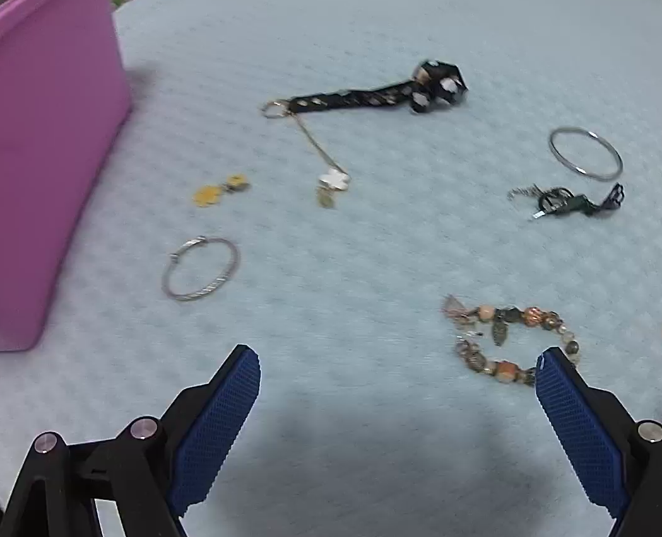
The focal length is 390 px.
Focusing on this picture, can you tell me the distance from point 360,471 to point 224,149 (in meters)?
0.26

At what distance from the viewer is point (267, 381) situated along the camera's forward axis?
7.80 inches

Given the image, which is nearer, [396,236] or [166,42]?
[396,236]

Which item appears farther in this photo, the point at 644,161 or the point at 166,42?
the point at 166,42

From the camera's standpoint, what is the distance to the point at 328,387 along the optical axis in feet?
0.64

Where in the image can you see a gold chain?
(320, 149)

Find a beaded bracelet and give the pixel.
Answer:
(508, 338)

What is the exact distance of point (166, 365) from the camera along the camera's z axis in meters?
0.21

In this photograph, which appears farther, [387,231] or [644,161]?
[644,161]

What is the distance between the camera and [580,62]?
37.0 centimetres

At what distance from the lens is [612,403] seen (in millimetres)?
71

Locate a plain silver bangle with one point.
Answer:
[584,152]

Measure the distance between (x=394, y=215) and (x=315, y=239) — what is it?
54 millimetres

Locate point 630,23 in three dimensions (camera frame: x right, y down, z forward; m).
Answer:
(0.579, -0.498, 0.483)

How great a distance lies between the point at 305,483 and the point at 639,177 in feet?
1.15

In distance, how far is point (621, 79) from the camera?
0.35 meters

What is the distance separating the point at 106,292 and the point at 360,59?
33.1 centimetres

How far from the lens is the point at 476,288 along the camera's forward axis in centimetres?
21.6

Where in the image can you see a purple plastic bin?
(0, 176)

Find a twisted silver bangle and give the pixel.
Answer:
(201, 266)

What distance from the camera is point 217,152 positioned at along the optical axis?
0.30 m

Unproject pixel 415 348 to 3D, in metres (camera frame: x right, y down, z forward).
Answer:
(0.044, 0.043, 0.200)
